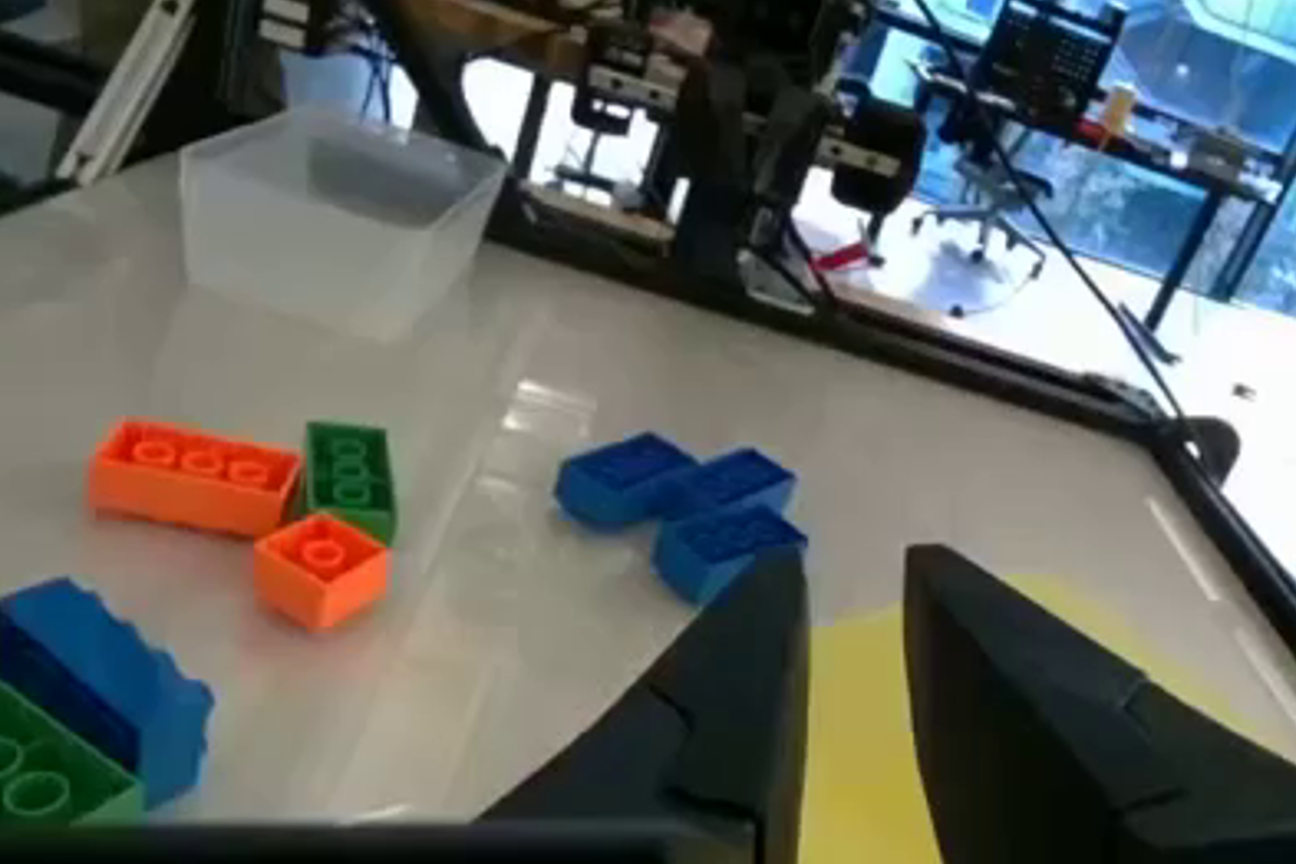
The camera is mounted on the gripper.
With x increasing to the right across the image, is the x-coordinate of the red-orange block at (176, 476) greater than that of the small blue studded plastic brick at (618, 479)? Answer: no
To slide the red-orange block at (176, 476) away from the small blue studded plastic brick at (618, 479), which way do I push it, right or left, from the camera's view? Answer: left
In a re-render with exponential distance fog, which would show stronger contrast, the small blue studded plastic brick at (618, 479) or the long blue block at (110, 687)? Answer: the long blue block
